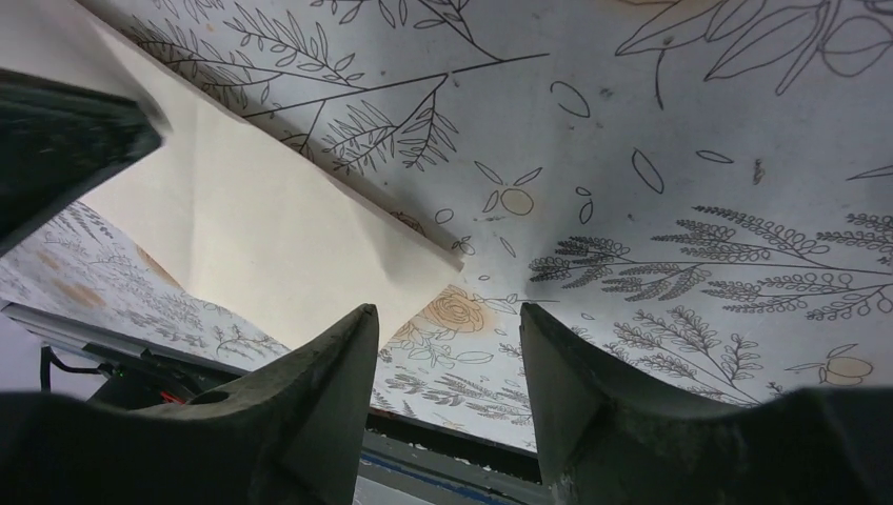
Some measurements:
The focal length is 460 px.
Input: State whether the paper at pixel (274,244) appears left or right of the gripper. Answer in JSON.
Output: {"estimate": "left"}
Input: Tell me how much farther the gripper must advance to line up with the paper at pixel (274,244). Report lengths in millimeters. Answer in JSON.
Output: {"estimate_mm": 42}
